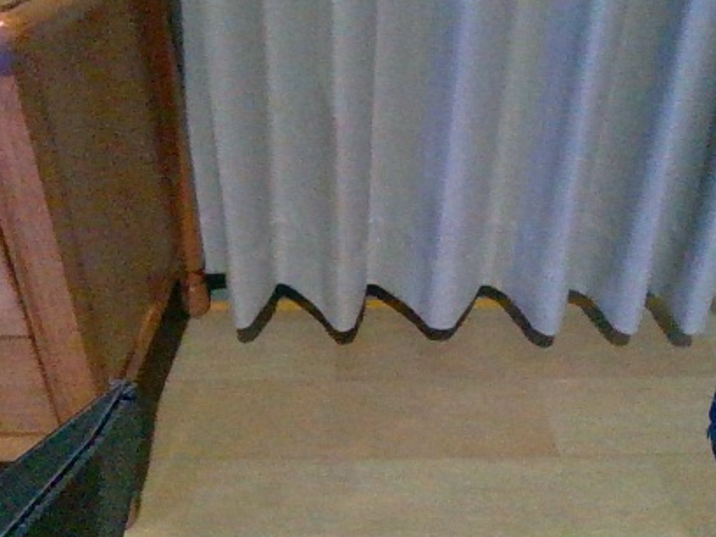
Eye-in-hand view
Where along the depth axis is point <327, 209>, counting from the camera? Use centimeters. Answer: The depth is 89.0 centimeters.
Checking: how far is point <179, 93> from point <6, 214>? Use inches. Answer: Roughly 14.1 inches in a straight line.
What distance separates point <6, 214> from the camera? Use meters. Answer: It's roughly 0.496 meters from the lens.
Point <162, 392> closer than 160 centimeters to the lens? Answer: yes
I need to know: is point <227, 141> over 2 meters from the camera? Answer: no
